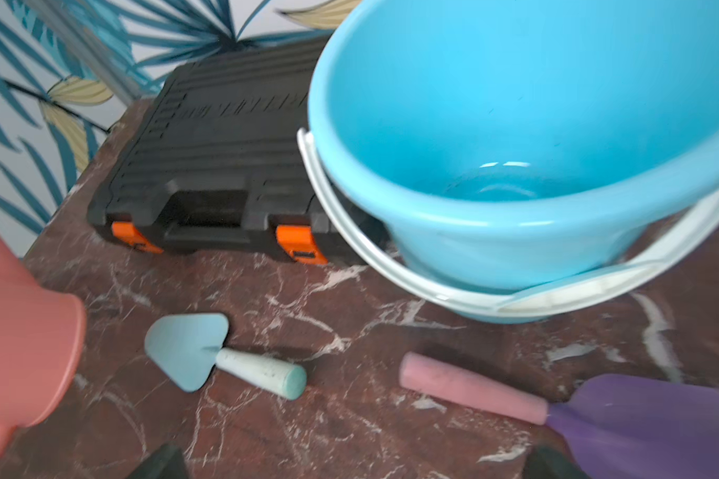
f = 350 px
**Question:** Which side should I shove the purple shovel from, right or left, so it slides out of the frame across the closer side edge?
**Answer:** Left

**Question:** If the image is given a quarter turn counterclockwise, would the purple shovel end up above or below the pink handle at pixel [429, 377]?
**Answer:** Above

**Question:** Coming at the pink handle from the side nearest the gripper: is that from the right or left in the image?
**Answer:** Left

